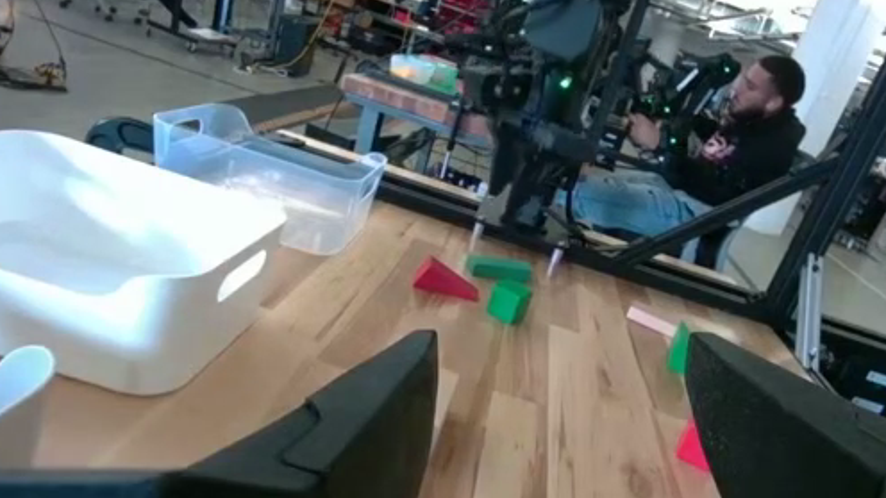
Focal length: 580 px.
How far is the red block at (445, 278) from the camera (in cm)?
57.0
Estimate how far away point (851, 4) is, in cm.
364.1
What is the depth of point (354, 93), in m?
1.650
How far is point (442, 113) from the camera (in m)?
1.701
